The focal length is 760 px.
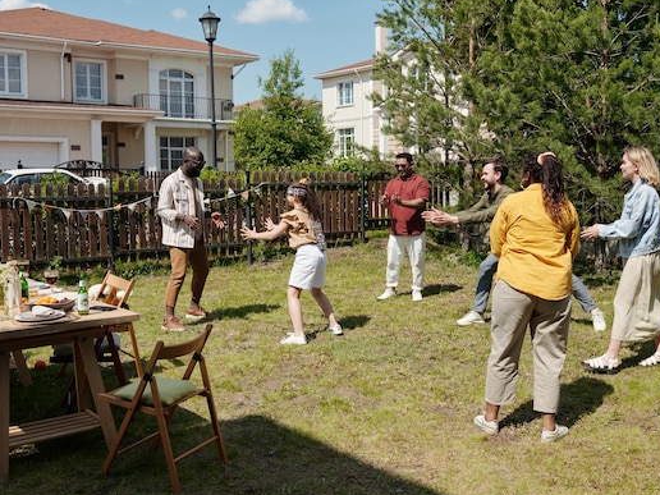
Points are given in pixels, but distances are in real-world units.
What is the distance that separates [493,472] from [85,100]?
30192 millimetres

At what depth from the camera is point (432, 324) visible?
8572 millimetres

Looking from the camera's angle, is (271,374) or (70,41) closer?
(271,374)

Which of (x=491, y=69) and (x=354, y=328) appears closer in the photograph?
(x=354, y=328)

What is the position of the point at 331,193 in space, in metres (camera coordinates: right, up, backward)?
(0.04, 1.06, -14.95)

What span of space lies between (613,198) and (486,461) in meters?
6.03

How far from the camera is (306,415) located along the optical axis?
568 centimetres

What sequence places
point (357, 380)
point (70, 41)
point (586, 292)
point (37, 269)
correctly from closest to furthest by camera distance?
point (357, 380)
point (586, 292)
point (37, 269)
point (70, 41)

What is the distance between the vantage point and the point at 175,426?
5.42 m

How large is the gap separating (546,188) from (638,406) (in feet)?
6.42

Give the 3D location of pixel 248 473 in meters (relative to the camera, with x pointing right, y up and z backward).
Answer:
(-0.49, -1.38, -4.62)

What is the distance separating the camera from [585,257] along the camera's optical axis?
12651 millimetres

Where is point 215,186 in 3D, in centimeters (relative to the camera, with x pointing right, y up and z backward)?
(-208, 111, -1382)

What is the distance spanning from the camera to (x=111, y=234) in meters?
12.5

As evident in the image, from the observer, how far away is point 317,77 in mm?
44080

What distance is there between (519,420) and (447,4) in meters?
9.91

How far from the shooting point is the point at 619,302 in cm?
630

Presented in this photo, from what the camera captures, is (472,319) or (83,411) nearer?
(83,411)

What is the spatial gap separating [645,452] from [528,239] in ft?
5.06

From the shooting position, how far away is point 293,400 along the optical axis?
6032 mm

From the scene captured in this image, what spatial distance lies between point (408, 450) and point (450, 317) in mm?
4127

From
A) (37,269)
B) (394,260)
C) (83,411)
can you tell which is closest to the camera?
(83,411)

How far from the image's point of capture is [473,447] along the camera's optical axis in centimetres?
493
